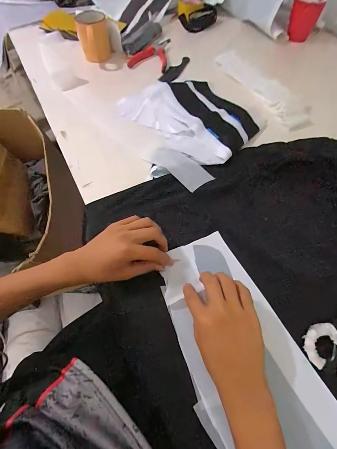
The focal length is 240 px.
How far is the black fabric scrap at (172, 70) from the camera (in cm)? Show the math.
Opposite edges: (162, 82), (187, 56)
Actual size ≈ 10.1 cm
Size in pixels = sqrt((187 - 162)^2 + (82 - 56)^2) = 36 px
Depth = focal length * actual size / size in pixels = 240 * 10.1 / 36 = 67.3 cm
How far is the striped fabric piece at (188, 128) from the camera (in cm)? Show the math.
Opposite edges: (118, 103), (259, 131)
Actual size ≈ 32.4 cm
Size in pixels = sqrt((259 - 118)^2 + (131 - 103)^2) = 144 px
Depth = focal length * actual size / size in pixels = 240 * 32.4 / 144 = 54.0 cm
